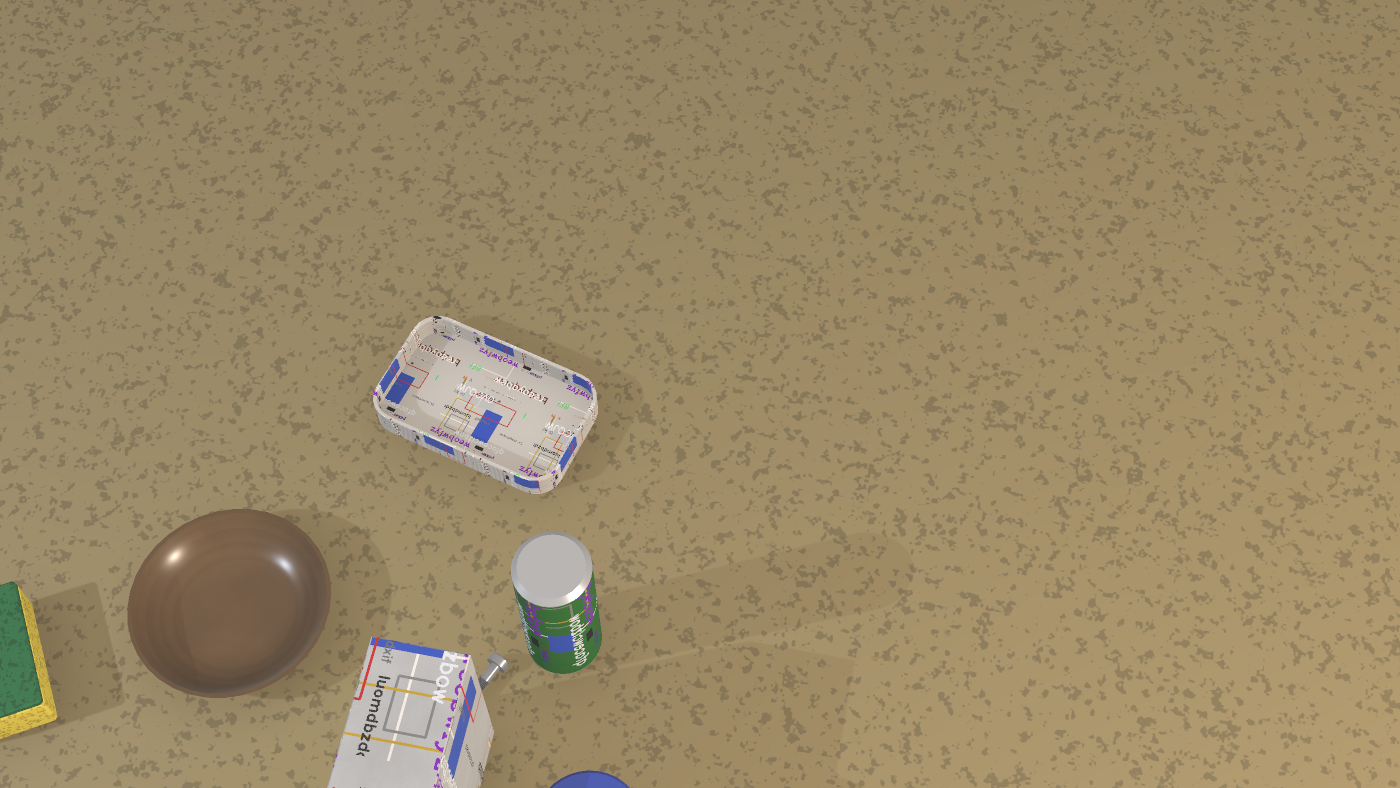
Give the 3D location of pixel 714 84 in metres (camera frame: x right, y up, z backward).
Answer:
(0.012, 0.256, -1.599)

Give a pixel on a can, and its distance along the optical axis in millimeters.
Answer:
(557,601), 1241 millimeters

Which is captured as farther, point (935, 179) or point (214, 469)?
point (935, 179)

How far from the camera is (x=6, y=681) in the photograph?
4.314ft

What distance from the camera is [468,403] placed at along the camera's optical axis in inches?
57.32

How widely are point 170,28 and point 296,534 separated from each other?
1.652 feet

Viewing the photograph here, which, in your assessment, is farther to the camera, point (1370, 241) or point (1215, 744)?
point (1370, 241)

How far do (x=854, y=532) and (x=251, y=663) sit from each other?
0.44 meters

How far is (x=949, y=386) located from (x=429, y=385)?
394 millimetres

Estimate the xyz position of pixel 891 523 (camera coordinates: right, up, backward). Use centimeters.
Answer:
(14.0, -9.5, -141.1)

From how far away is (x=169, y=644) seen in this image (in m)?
1.36

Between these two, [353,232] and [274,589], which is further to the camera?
[353,232]

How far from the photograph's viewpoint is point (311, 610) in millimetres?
1367

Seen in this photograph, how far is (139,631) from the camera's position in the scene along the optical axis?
134.9cm

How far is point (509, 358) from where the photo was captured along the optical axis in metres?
1.47

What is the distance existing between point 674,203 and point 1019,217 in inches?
10.81

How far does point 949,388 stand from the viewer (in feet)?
4.80

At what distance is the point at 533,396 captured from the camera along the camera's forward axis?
4.785 ft

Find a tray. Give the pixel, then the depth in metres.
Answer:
(486, 404), 1.455 metres
